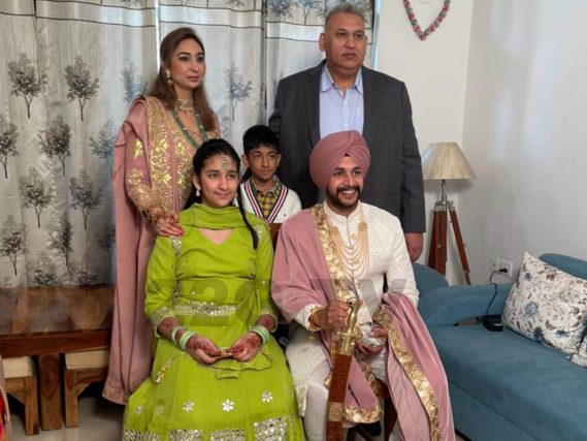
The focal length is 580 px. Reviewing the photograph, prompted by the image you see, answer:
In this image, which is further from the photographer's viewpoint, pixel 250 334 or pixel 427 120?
pixel 427 120

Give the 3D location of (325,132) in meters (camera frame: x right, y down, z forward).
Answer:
(0.14, -0.37, 2.46)

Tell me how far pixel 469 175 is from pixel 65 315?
2.19m

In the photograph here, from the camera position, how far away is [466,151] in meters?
3.54

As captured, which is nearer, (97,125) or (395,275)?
(395,275)

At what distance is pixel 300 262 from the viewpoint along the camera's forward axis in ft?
6.46

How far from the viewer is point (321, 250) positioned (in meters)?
1.97

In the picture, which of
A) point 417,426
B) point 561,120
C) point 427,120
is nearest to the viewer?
point 417,426

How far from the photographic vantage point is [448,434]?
179 centimetres

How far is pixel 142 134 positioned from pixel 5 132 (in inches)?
40.1

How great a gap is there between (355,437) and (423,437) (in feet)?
1.50

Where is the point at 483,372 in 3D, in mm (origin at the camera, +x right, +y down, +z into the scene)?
(723, 578, 2215)

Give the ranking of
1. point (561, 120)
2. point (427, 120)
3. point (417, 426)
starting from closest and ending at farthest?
point (417, 426), point (561, 120), point (427, 120)

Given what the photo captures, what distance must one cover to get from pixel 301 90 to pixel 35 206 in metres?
1.45

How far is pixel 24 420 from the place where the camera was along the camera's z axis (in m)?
2.52

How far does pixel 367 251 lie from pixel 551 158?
1.39 m

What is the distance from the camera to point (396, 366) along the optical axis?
1.83m

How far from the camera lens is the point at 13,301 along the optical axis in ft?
8.93

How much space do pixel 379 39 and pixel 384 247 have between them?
1668 millimetres

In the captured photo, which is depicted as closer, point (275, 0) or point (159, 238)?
point (159, 238)

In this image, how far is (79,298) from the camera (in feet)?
9.18

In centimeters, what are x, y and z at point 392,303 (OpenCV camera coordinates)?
(33, 28, 196)

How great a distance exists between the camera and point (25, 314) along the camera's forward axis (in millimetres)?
2553
